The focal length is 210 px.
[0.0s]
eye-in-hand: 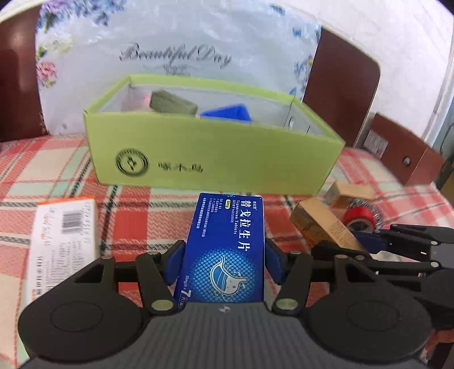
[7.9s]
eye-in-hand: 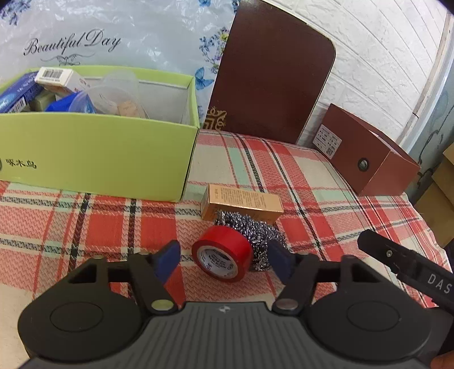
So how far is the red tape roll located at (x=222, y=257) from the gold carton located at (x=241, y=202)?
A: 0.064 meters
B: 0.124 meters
A
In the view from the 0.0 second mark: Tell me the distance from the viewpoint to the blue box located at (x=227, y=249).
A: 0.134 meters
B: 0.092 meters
A
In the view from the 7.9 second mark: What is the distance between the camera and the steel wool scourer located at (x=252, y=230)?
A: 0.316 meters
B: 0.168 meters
B
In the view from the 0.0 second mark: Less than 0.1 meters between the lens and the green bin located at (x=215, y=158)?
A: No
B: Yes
A
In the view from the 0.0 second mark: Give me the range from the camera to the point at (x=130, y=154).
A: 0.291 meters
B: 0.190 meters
B
